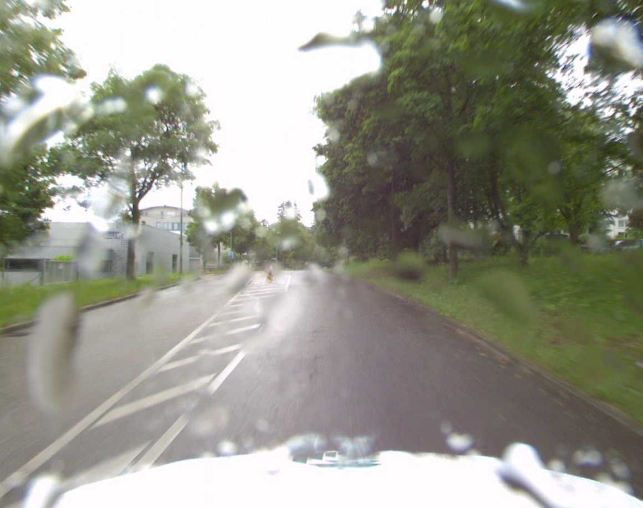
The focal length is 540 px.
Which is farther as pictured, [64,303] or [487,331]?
[64,303]

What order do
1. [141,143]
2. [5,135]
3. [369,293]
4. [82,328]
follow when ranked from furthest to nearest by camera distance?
[141,143] > [369,293] > [5,135] > [82,328]

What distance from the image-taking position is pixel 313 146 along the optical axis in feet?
93.6

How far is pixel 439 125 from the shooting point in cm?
1531

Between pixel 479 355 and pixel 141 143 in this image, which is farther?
pixel 141 143

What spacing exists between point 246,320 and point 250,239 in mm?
64083

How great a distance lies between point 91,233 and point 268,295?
40406mm

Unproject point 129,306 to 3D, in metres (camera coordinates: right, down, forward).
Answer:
(-5.37, 1.44, 15.15)

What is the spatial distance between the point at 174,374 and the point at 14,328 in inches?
247

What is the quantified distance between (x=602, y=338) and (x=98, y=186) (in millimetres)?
24289

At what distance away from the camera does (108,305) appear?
1565 cm

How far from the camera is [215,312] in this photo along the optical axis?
1348 cm

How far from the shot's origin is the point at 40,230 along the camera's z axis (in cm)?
2954

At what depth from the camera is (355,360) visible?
23.9 ft

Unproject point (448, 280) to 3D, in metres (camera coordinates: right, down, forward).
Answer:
(4.22, 0.86, 17.79)

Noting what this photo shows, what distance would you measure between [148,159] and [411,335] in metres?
22.1

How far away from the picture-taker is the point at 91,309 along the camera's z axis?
14.9 metres

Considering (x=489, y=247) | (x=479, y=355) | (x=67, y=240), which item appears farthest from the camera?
(x=67, y=240)

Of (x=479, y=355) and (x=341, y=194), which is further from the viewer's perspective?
(x=341, y=194)

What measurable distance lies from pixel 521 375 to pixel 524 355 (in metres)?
0.91

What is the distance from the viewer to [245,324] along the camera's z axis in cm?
1092

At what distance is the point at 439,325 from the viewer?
10622 mm

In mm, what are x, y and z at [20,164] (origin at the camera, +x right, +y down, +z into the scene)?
(-8025, -2333, 14397)
